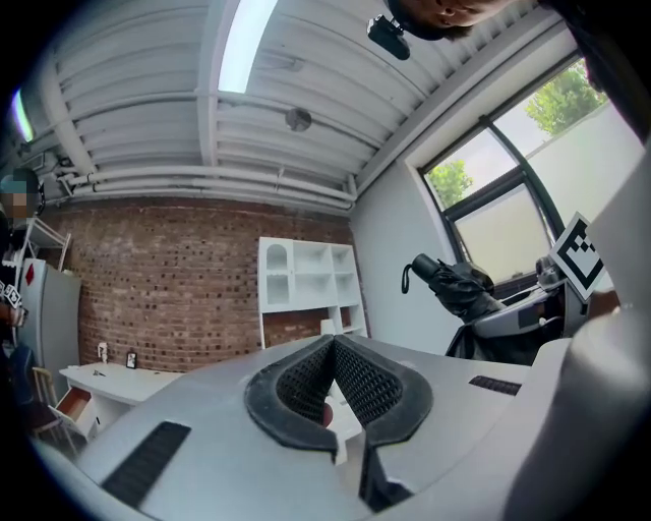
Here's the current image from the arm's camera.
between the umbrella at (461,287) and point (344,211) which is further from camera Point (344,211), it's more distant.
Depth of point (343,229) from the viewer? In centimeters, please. Estimated at 222.0 cm.
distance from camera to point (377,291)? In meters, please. 1.820 m, roughly.
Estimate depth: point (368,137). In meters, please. Maybe 1.444 m.
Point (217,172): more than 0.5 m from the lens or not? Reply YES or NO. YES.
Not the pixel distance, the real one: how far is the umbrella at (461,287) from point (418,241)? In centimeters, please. It comes to 138.9 cm.
